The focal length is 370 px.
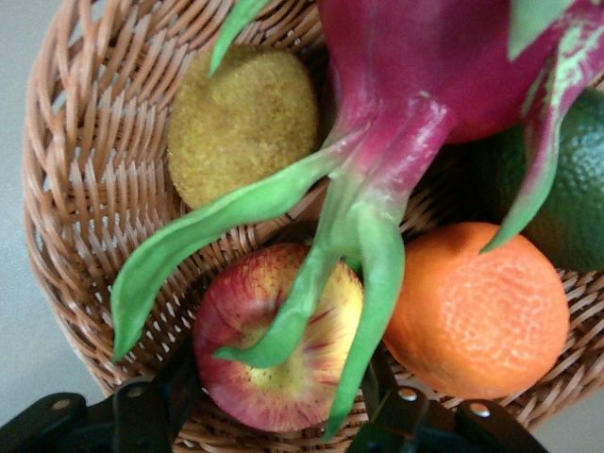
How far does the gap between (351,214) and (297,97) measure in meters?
0.051

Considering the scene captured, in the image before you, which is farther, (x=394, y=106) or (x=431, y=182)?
(x=431, y=182)

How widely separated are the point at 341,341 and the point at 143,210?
0.312 ft

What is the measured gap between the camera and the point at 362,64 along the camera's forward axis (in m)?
0.107

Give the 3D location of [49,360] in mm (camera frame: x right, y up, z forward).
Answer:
(-143, -72, 203)

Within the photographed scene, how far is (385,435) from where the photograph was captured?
0.285 ft

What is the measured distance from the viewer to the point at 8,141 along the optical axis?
0.575 feet

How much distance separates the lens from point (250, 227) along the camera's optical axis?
0.577 feet

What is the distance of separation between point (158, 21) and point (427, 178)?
13.8cm

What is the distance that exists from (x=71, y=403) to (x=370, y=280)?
0.298 feet

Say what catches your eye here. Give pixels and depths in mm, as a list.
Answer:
- dragon fruit (425, 76): 98 mm
- apple (275, 394): 132 mm
- orange (477, 306): 127 mm

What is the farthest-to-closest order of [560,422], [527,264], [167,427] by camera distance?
1. [560,422]
2. [527,264]
3. [167,427]

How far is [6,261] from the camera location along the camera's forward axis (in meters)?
0.189

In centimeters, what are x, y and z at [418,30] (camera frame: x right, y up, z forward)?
(2.8, 5.0, 9.1)

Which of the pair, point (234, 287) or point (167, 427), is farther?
point (234, 287)

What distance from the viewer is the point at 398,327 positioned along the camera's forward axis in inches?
5.48

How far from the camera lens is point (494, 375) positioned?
4.95 inches

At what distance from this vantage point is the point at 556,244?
5.58 inches
